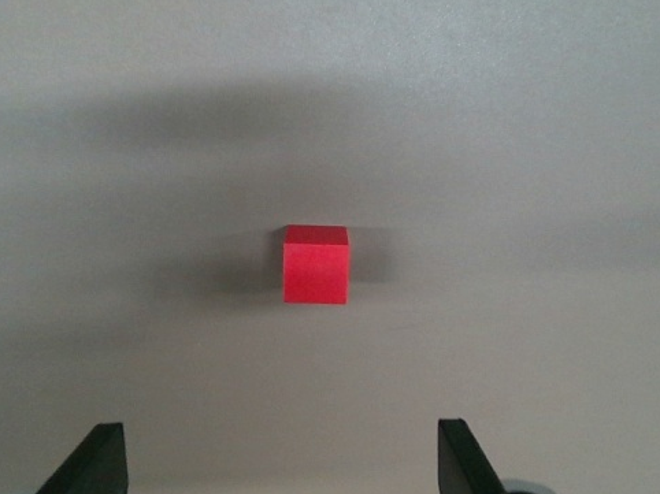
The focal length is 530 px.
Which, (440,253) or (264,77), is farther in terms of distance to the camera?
(440,253)

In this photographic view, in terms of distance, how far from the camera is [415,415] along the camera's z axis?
14.00 inches

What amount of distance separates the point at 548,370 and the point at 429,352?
0.260 ft

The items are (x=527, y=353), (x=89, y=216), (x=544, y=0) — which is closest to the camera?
(x=544, y=0)

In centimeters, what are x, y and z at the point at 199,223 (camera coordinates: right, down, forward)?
(-7.7, -1.4, 31.2)

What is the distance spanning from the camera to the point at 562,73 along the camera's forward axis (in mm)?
289

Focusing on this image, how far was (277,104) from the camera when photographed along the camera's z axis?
0.956ft

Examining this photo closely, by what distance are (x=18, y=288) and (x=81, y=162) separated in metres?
0.092

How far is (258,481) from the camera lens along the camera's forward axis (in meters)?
0.370

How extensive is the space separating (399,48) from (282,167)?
0.298 feet

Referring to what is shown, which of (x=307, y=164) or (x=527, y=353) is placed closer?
(x=307, y=164)

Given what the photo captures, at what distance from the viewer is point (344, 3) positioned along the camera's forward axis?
0.904 ft

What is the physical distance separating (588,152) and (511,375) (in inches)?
5.81

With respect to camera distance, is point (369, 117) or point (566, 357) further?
point (566, 357)

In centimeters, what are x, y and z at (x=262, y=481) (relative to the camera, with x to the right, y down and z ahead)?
(-4.7, 16.3, 37.0)

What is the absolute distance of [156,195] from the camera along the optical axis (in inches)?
12.05

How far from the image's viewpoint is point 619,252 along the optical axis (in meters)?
0.322

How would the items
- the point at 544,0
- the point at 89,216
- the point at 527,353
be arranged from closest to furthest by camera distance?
the point at 544,0, the point at 89,216, the point at 527,353

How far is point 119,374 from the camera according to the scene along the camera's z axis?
0.342m

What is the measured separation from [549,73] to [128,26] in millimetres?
229

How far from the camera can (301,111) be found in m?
0.293

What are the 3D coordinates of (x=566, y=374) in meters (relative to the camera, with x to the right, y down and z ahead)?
(0.154, 0.083, 0.348)

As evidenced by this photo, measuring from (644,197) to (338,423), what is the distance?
0.772 feet
